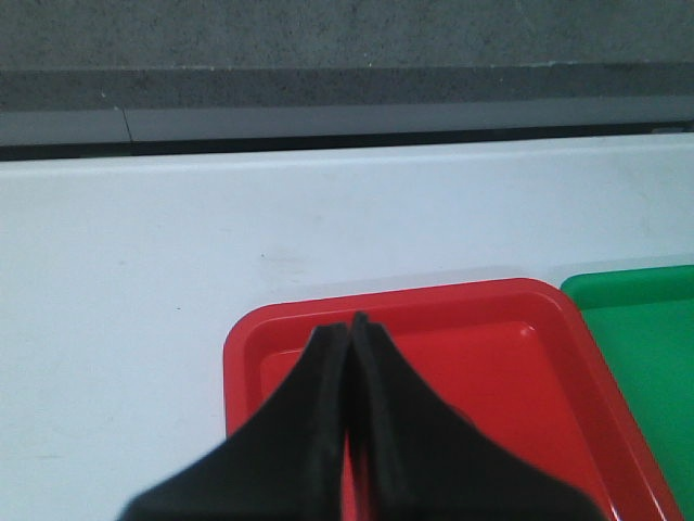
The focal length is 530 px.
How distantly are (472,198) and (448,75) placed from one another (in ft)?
0.376

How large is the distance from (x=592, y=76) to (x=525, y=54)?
0.068m

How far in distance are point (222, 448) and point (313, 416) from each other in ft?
0.049

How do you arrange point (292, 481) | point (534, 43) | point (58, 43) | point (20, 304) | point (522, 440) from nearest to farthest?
1. point (292, 481)
2. point (522, 440)
3. point (20, 304)
4. point (58, 43)
5. point (534, 43)

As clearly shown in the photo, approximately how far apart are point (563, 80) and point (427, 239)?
193mm

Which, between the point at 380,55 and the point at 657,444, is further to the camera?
the point at 380,55

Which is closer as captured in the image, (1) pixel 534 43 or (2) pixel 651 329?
(2) pixel 651 329

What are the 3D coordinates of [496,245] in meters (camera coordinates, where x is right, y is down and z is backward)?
(0.131, 0.008, -0.471)

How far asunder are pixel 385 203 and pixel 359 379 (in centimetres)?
39.1

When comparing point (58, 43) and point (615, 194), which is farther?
point (615, 194)

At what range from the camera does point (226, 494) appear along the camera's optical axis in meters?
0.059

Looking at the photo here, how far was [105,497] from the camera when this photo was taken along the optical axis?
32.5 centimetres

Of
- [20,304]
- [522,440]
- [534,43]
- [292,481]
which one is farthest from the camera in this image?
[534,43]

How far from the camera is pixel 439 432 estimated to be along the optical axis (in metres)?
0.075

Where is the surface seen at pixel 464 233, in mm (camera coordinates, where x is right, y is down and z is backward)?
(104, -2, -476)

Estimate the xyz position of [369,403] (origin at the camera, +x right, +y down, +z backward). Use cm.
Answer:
(0.3, 2.7, -8.7)

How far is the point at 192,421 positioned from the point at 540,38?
440 mm

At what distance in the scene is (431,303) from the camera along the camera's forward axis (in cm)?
39.3

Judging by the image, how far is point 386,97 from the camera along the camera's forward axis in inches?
18.74

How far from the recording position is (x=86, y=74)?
1.370 feet

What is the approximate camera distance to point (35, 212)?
447mm

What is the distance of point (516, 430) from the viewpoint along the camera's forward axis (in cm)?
37.2

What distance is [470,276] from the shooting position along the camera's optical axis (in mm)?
448
